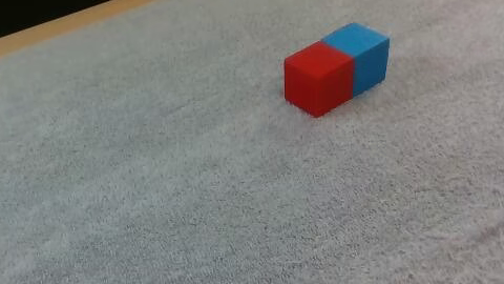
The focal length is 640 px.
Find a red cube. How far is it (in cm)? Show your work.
Position in the image: (320, 71)
Opposite edges: (319, 42), (319, 116)
Span in pixels = 116 - 42 = 74 px
Physical span ≈ 6.2 cm
Depth = focal length × physical span / span in pixels = 640 × 6.2 / 74 = 53.6 cm
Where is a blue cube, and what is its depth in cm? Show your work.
Position in the image: (358, 41)
Opposite edges: (348, 26), (379, 82)
Span in pixels = √((379 - 348)² + (82 - 26)²) = 64 px
Physical span ≈ 5.4 cm
Depth = focal length × physical span / span in pixels = 640 × 5.4 / 64 = 54.0 cm
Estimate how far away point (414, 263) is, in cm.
40.4
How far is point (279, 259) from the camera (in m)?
0.421
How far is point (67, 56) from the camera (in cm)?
65.5
